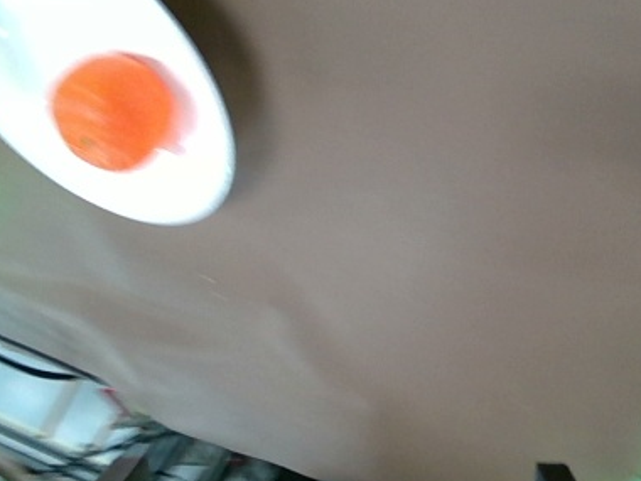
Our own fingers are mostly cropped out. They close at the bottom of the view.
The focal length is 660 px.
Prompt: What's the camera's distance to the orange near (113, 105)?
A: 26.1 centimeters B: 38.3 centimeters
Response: B

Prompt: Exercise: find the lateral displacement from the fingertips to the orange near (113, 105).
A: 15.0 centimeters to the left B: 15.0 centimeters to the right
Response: A

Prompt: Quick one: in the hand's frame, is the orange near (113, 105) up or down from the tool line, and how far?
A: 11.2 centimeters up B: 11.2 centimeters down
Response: A

